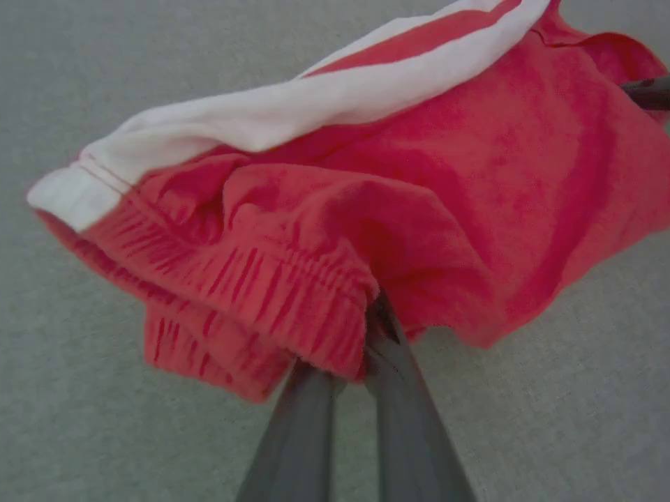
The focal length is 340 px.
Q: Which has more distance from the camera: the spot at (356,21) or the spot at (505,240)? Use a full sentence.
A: Between the spot at (356,21) and the spot at (505,240), the one that lies farther from the camera is the spot at (356,21).
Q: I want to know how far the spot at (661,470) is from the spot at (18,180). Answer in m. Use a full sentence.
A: The direct distance between the spot at (661,470) and the spot at (18,180) works out to 0.308 m.
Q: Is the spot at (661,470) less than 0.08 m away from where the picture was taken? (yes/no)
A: No
